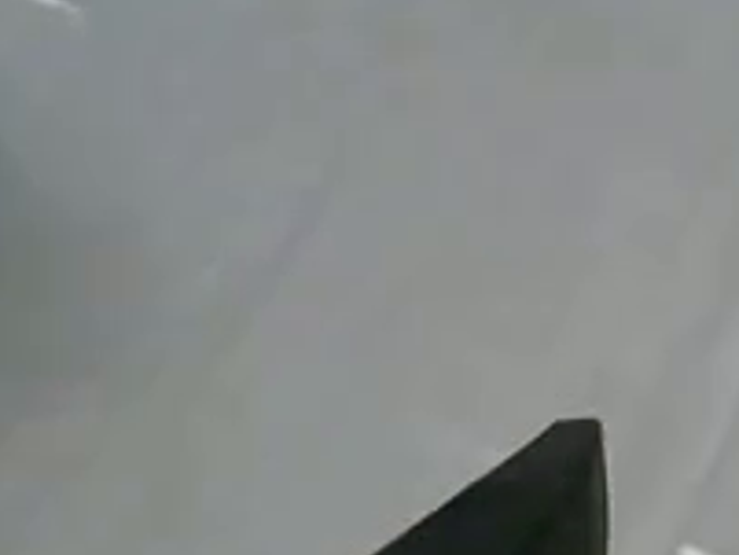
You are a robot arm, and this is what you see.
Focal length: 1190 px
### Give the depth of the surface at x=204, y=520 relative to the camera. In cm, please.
26.4 cm.

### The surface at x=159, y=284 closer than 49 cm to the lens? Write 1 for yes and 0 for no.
1

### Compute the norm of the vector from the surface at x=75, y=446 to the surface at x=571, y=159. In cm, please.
12.4 cm.

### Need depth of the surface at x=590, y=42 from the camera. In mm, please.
272 mm.

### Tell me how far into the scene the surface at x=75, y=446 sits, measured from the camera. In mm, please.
282 mm.

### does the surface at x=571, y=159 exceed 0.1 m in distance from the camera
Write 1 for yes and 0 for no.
1

